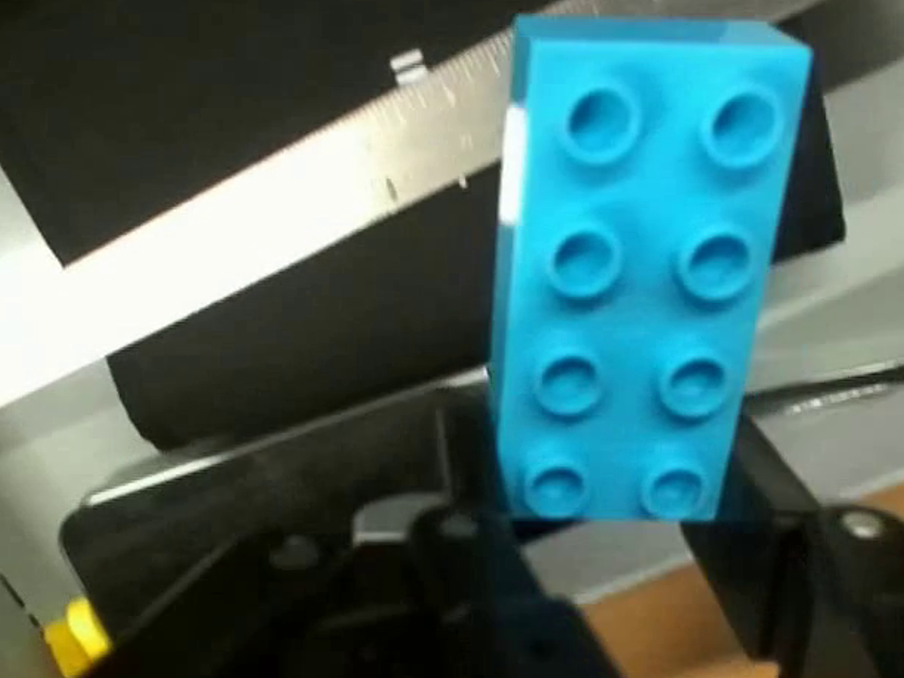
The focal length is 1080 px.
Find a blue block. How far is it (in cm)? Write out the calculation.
Location: (653, 114)
Opposite edges: (498, 254), (764, 284)
Span in the image = sqrt((764 - 498)**2 + (284 - 254)**2) = 268 px
Actual span ~ 3.4 cm
Distance from the camera = focal length * actual span / span in the image = 1080 * 3.4 / 268 = 13.7 cm
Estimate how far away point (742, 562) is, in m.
0.155
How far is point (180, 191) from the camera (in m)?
0.318
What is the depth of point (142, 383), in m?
0.358
